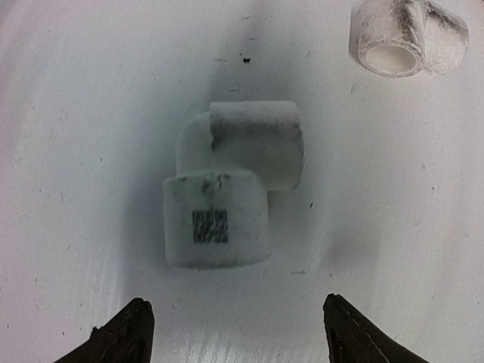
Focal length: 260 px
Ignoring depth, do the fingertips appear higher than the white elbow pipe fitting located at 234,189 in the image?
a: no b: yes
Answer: a
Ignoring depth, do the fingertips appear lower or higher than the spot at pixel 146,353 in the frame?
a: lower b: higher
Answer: b
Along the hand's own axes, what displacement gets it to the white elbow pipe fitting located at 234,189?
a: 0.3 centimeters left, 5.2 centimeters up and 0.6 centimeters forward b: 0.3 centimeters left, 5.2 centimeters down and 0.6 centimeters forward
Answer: a
